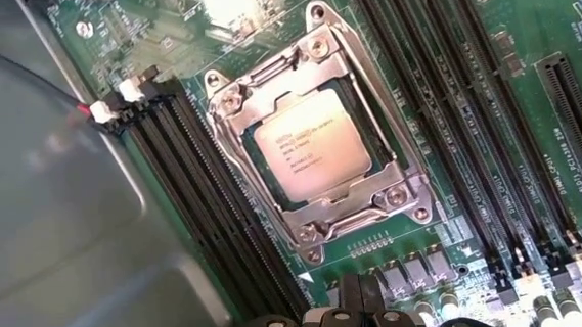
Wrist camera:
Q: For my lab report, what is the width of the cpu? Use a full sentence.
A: The real-world width of the cpu is close to 43 mm.
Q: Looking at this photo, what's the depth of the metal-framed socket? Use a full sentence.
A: The metal-framed socket appears at a camera distance of 173 mm.
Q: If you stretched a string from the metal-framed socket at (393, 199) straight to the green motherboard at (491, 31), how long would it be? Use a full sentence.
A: The metal-framed socket and the green motherboard are 76 mm apart.
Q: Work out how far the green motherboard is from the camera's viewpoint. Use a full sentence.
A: The depth at the green motherboard is 151 mm.
